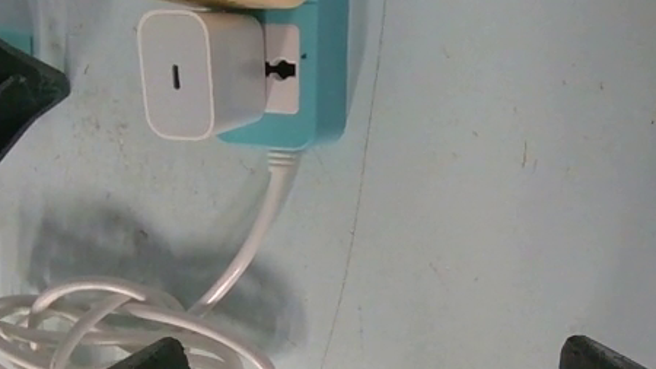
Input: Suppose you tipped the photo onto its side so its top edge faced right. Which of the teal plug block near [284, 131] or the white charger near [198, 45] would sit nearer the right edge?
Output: the white charger
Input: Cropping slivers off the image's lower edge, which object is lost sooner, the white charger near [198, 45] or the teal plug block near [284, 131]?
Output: the teal plug block
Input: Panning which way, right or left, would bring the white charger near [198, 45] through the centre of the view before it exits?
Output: left
